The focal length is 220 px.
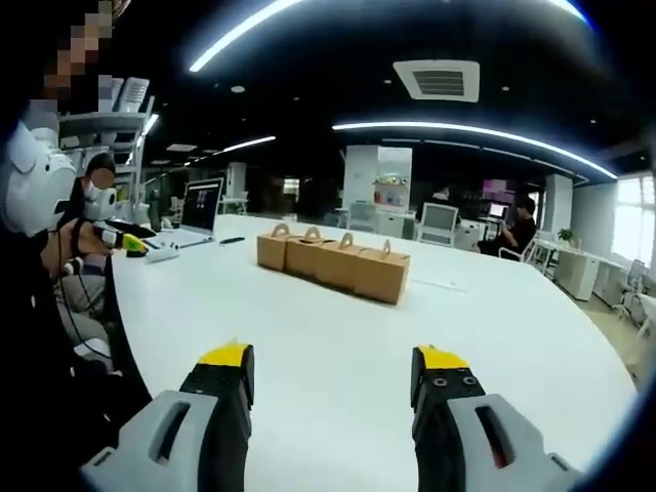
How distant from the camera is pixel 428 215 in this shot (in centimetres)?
244.6

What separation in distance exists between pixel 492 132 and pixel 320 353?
434.4 cm

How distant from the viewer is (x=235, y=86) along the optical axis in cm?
243.7

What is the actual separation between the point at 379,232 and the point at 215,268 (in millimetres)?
2991

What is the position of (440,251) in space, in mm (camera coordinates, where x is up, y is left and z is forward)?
(-18, -495, 909)

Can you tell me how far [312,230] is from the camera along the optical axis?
1.801 feet

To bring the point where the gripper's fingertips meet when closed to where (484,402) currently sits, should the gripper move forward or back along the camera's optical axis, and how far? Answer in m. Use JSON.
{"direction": "back", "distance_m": 0.080}

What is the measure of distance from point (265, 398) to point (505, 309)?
0.51 meters

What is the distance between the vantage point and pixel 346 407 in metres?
0.18

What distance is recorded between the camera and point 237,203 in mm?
5394

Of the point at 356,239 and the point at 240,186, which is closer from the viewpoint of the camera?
the point at 356,239

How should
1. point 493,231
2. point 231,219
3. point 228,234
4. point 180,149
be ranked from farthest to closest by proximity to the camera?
point 180,149 → point 493,231 → point 231,219 → point 228,234

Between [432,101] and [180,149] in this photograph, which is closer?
[432,101]

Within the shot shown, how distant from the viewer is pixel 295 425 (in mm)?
151

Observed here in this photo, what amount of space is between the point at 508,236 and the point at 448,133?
316.7cm

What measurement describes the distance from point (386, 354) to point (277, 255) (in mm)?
373

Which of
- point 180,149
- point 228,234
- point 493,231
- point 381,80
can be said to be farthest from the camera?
point 180,149

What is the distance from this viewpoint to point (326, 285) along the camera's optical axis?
0.49m

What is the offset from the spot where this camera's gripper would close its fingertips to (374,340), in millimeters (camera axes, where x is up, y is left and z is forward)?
(-83, -51, 170)

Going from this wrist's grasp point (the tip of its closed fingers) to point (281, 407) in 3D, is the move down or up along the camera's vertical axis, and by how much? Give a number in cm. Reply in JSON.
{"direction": "down", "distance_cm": 10.7}

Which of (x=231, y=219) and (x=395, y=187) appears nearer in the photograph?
(x=231, y=219)

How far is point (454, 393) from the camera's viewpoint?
60mm

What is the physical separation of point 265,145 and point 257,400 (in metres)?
6.27

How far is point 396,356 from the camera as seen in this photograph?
26.2cm

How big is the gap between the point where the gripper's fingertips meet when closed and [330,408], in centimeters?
12.0

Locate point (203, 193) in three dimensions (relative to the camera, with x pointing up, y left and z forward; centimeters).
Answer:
(25.3, 59.7, 85.4)

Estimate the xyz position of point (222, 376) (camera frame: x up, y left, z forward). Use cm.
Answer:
(-5.4, 4.5, 7.0)
